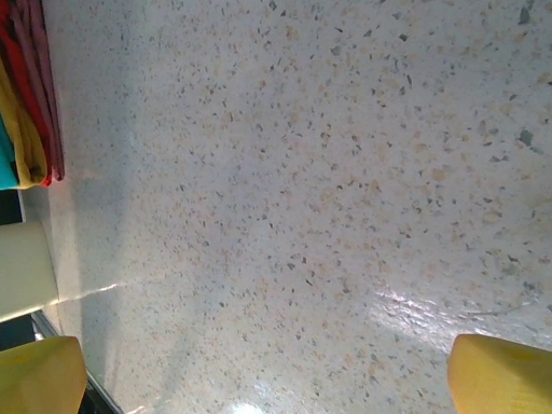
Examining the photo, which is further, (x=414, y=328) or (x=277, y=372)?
(x=277, y=372)

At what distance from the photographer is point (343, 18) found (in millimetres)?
150

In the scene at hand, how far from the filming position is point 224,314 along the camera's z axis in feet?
0.808

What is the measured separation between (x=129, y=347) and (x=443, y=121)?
1.138 ft

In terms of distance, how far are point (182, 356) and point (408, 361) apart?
190 millimetres

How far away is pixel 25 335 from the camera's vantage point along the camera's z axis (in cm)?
75.0

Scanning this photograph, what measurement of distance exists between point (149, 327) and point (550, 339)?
288mm

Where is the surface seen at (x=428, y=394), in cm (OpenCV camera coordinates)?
(5.4, 6.7, 15.3)

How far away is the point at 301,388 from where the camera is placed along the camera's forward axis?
0.206 meters

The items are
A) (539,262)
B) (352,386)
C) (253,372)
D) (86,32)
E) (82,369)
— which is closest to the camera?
(82,369)

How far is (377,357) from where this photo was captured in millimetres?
167

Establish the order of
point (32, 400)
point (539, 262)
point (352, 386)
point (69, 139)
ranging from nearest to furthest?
point (32, 400)
point (539, 262)
point (352, 386)
point (69, 139)

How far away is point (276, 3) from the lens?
172mm

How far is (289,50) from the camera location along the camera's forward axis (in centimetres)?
17.1

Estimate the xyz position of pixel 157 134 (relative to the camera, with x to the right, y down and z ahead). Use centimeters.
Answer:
(-7.6, -4.7, 26.9)

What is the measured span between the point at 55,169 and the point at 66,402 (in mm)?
401

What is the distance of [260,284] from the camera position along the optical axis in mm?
215

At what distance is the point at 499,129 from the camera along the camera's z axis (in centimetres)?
11.9

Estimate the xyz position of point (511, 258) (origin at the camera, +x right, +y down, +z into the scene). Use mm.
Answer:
(68, 15, 123)

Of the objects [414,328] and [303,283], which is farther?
[303,283]

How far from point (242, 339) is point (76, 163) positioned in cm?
27.2

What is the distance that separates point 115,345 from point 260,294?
26.3 centimetres

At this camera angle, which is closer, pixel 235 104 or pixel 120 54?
pixel 235 104
